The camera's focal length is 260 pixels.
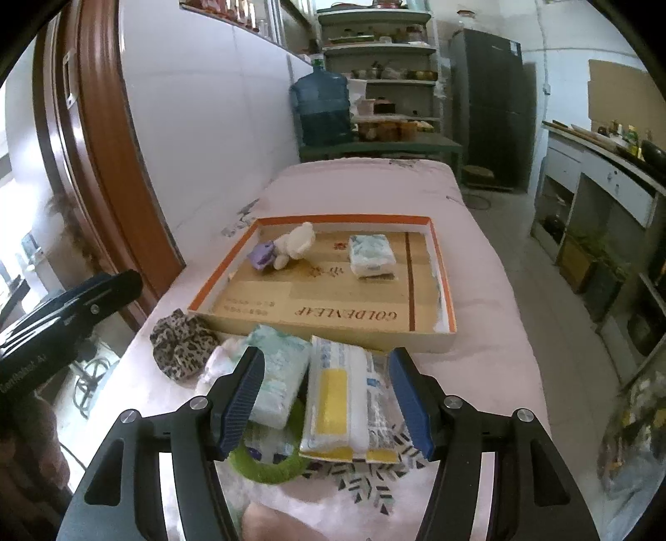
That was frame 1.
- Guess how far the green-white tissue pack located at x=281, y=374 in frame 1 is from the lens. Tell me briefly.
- 6.8 inches from the camera.
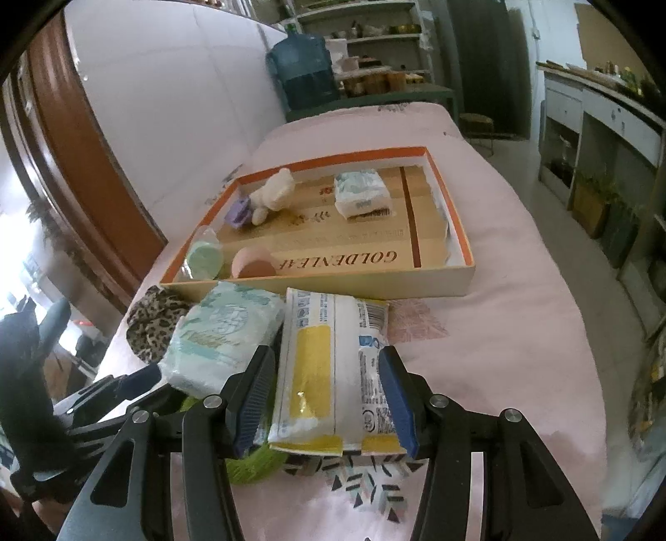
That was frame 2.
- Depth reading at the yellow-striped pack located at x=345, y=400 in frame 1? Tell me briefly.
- About 7.1 inches from the camera.
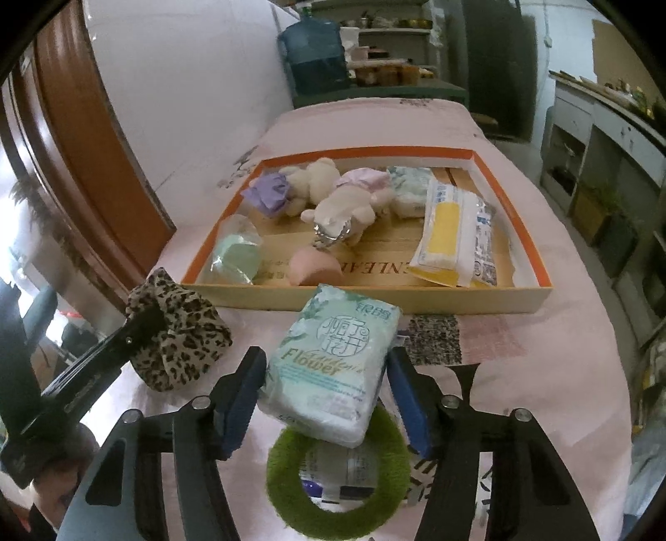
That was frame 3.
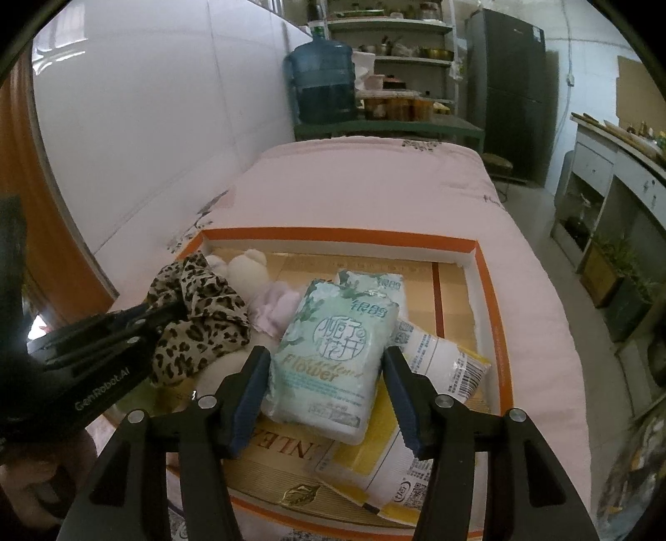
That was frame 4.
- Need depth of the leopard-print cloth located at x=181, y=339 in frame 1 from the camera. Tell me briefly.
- Depth: 10.0 inches.
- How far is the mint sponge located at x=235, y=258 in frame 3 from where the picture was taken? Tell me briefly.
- It's about 7.8 inches away.
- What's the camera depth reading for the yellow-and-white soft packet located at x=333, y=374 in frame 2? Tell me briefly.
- Around 5.2 inches.
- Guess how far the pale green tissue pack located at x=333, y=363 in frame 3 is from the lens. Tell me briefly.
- 4.2 inches from the camera.
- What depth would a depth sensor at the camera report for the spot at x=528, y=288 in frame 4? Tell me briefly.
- Its depth is about 8.0 inches.
